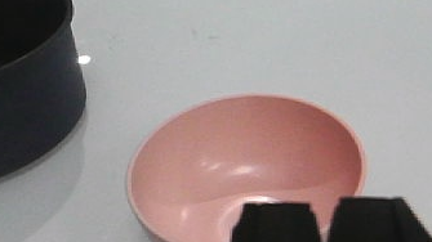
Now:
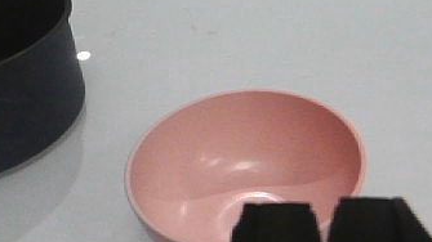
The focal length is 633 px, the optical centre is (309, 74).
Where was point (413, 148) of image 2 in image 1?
[413, 153]
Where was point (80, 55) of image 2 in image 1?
[81, 60]
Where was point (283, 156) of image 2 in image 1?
[283, 160]
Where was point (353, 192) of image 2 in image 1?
[354, 194]
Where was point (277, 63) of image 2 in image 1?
[278, 68]
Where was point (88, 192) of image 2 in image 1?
[89, 196]
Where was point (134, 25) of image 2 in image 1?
[135, 29]
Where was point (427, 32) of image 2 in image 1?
[427, 37]
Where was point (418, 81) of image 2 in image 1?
[418, 86]
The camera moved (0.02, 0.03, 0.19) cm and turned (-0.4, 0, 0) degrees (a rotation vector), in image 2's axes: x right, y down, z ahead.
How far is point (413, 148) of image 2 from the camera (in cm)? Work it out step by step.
Same point in image 1: (413, 153)
Lens distortion: small
With the camera's turn undone = (413, 153) rotated by (0.4, 0, 0) degrees = (413, 149)
Parallax in y = 149 - 148 = 1 px, too small to triangulate
Depth by eye ≈ 45.1 cm
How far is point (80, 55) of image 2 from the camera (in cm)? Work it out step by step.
Same point in image 1: (81, 60)
Lens distortion: small
With the camera's turn undone = (81, 60) rotated by (0.4, 0, 0) degrees = (81, 56)
Parallax in x = 81 - 80 = 1 px, too small to triangulate
Depth by eye ≈ 55.2 cm
